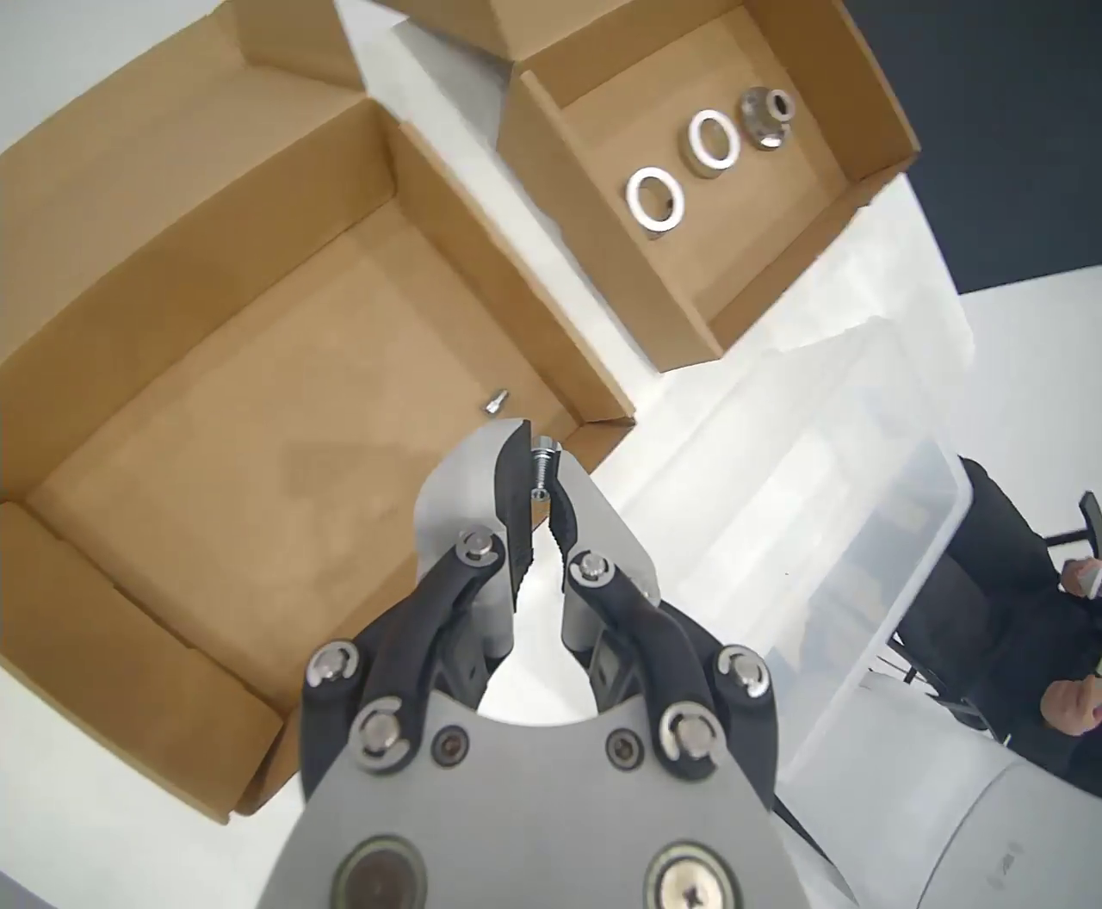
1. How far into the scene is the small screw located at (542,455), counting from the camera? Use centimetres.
13.3 centimetres
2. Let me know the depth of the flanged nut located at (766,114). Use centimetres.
33.6 centimetres
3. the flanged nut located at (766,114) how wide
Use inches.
1.6 inches
